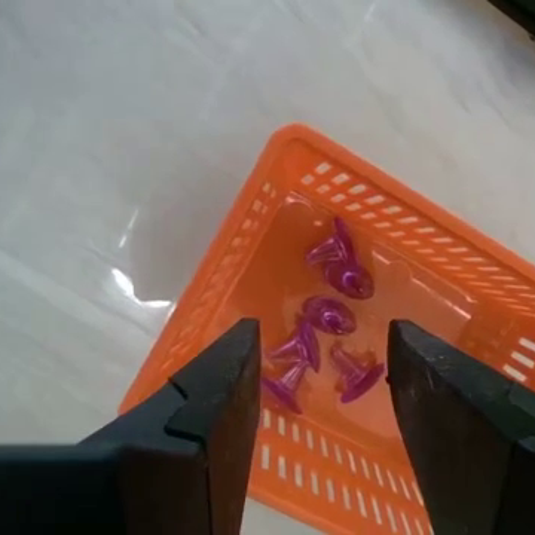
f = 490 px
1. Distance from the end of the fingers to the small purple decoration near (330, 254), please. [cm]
9.8 cm, roughly.
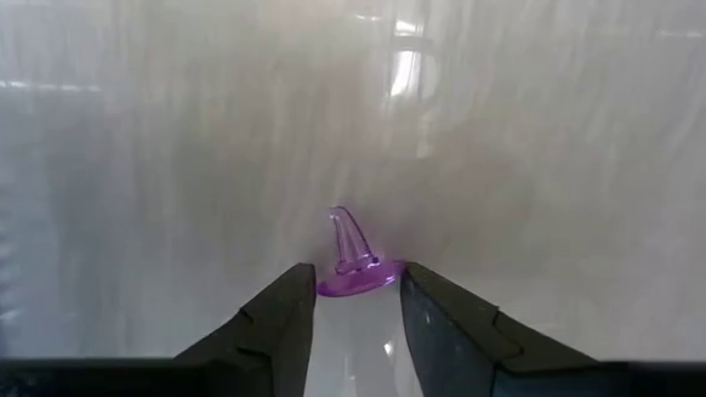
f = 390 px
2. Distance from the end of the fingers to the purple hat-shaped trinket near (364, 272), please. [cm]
0.6 cm, roughly.
